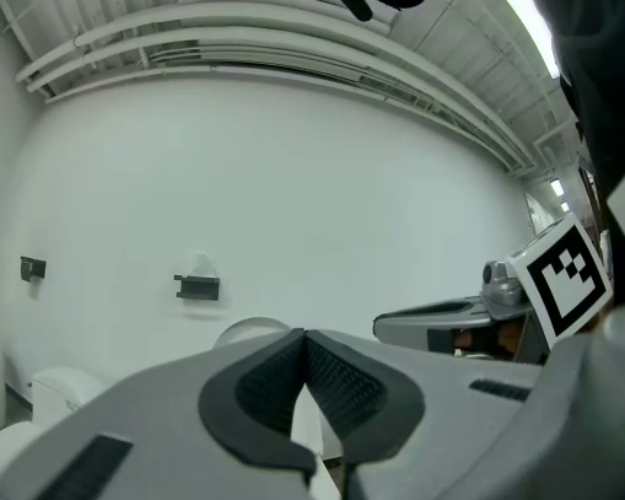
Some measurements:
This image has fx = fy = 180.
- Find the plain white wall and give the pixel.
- (283, 165)
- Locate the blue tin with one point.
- Blue tin not found.
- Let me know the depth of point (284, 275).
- 881mm.
